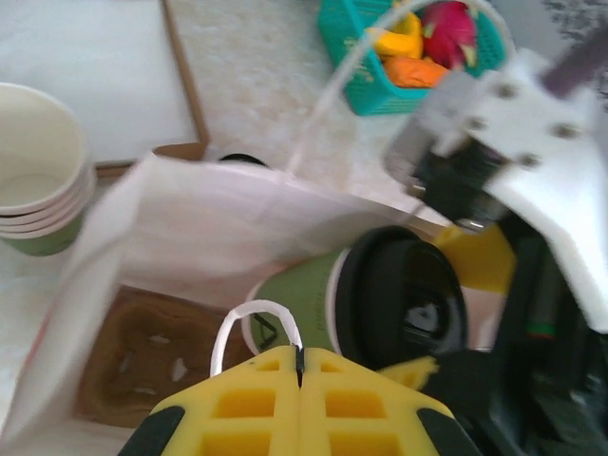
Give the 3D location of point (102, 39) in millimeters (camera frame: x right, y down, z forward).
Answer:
(-219, -214, 413)

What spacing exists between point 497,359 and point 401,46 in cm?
60.1

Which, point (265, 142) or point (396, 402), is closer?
point (396, 402)

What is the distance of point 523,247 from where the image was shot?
129 millimetres

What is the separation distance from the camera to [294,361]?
82 mm

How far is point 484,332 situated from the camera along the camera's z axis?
0.685 ft

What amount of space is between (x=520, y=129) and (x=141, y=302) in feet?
1.086

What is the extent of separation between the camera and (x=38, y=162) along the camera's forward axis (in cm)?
30.6

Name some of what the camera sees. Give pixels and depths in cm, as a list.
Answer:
- takeout coffee (294, 296): 20.3 cm

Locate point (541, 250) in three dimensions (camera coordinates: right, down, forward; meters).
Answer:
(0.081, 0.006, 0.123)

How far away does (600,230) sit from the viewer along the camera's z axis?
0.317 ft

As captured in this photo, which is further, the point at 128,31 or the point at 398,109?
the point at 398,109

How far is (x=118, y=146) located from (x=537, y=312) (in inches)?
15.41

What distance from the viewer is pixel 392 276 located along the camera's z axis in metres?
0.166

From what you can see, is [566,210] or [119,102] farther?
[119,102]

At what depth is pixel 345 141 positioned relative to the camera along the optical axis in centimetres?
56.7

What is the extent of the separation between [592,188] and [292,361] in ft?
0.295

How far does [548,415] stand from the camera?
9.5 cm
